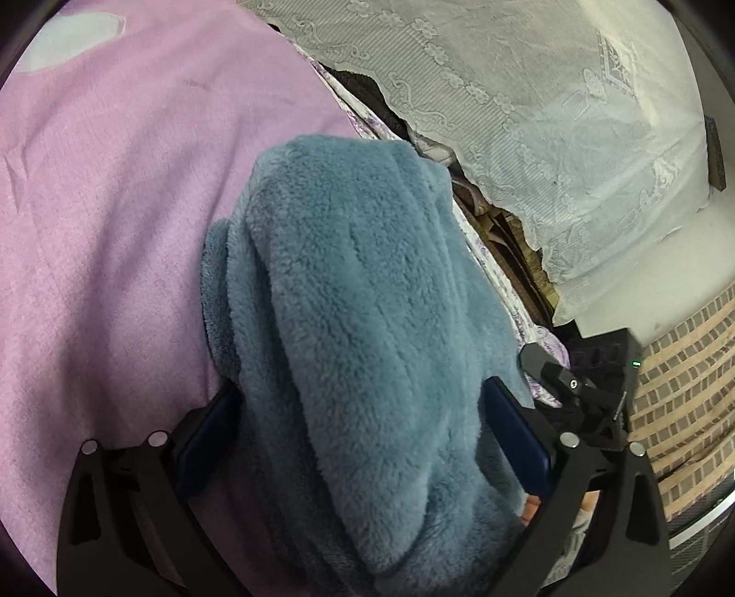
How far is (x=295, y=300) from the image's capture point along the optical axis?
73mm

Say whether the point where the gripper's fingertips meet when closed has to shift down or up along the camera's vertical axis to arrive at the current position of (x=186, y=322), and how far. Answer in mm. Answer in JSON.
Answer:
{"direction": "up", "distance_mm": 28}

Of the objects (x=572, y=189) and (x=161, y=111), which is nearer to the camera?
(x=161, y=111)

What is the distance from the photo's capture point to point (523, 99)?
1.323ft

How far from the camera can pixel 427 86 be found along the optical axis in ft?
1.407

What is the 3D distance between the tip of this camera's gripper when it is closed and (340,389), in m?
0.064

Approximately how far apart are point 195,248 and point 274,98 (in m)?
0.189

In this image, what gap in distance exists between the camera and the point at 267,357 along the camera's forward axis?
8.3 centimetres

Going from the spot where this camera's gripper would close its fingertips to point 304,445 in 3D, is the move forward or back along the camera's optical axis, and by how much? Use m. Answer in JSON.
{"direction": "back", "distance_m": 0.056}

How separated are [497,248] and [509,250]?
0.039 m

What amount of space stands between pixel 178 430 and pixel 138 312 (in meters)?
0.038

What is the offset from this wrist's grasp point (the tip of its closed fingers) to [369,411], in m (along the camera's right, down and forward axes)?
(0.001, -0.008, -0.064)

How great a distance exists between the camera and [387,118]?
484 mm

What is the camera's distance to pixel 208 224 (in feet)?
0.338

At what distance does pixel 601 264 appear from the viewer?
70.4 cm

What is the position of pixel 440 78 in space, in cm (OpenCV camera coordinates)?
(14.8, -44.1, 41.2)

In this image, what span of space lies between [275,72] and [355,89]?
29.3 cm

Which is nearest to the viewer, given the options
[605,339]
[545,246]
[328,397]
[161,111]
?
[328,397]

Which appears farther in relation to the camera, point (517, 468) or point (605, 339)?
point (605, 339)

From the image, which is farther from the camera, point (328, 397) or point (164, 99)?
point (164, 99)

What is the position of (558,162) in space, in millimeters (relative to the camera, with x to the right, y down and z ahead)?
(437, -318, 470)

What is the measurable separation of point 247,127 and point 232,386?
15.8 cm

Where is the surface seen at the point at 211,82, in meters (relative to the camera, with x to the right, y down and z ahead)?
(-0.106, -0.153, 0.130)

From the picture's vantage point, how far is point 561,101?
1.242ft

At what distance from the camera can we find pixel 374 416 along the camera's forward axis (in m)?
0.067

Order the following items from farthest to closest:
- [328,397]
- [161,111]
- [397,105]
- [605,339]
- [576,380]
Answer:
1. [397,105]
2. [605,339]
3. [576,380]
4. [161,111]
5. [328,397]

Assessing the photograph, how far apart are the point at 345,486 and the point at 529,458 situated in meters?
0.055
